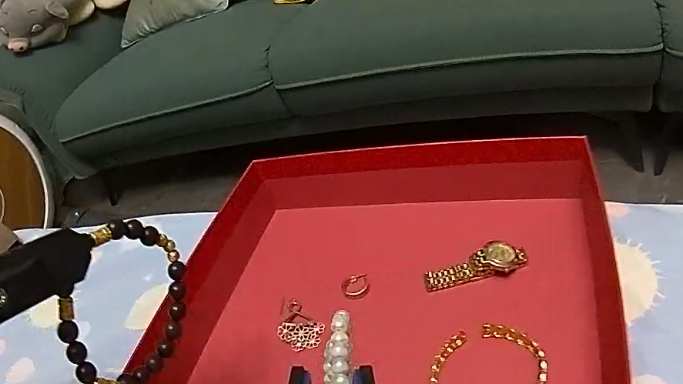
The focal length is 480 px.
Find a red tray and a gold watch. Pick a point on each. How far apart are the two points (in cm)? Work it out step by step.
Red tray: at (396, 213), depth ≈ 33.4 cm
Gold watch: at (494, 258), depth ≈ 26.3 cm
Difference across the image ≈ 5.7 cm
Depth difference = 33.4 - 26.3 = 7.1 cm
Distance = sqrt(difference across the image^2 + depth difference^2) = sqrt(5.7^2 + 7.1^2) = 9.1 cm
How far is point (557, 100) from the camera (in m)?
0.717
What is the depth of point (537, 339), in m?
0.229
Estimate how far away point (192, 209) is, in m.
1.212
